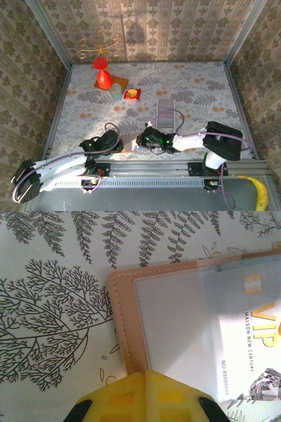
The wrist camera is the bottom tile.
Along the gripper's pointing direction, the credit card at [250, 343] lies ahead of the fingertips by 2.3 cm.
For the fingers to line up with the credit card at [250, 343], the hand should shift 6.9 cm to the right.
Viewed through the wrist-mounted camera, the credit card at [250, 343] is displaced vertically from the gripper's boresight by 0.8 cm up.
